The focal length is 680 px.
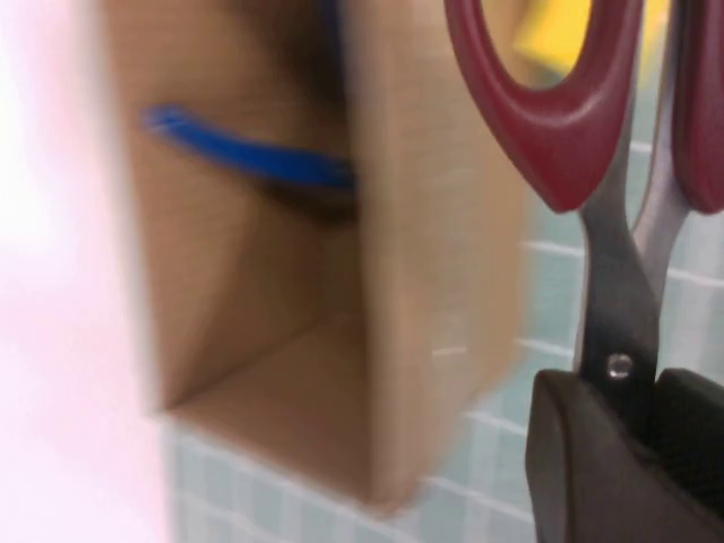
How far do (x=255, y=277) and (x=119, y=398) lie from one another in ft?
0.748

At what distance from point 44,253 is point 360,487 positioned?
309mm

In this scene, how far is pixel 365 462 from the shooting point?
247 mm

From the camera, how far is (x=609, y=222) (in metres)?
0.104

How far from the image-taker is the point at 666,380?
0.105 metres

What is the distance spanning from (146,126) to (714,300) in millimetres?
229

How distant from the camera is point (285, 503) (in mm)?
467

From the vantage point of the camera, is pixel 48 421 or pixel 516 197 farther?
pixel 48 421

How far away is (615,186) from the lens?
102 millimetres

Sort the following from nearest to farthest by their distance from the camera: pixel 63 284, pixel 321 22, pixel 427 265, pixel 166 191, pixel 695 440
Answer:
pixel 695 440 < pixel 427 265 < pixel 166 191 < pixel 321 22 < pixel 63 284

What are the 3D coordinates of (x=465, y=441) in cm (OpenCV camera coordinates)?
(5.8, 8.3, 37.0)

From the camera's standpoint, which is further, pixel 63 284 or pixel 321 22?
pixel 63 284

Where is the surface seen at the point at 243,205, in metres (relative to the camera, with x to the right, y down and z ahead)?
(-0.047, -0.034, 0.282)

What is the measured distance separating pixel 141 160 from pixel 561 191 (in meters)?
0.174

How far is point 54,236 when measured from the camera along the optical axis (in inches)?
17.18

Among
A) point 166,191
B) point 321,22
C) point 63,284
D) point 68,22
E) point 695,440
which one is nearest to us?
point 695,440

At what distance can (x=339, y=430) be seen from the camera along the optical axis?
263mm

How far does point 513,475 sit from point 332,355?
0.400 ft

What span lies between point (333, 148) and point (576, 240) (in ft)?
0.386

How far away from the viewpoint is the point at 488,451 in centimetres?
36.3

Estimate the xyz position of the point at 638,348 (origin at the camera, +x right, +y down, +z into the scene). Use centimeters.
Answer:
(4.3, 1.0, 10.7)

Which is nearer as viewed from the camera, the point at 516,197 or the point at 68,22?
the point at 516,197

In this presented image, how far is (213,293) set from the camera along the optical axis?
0.905ft
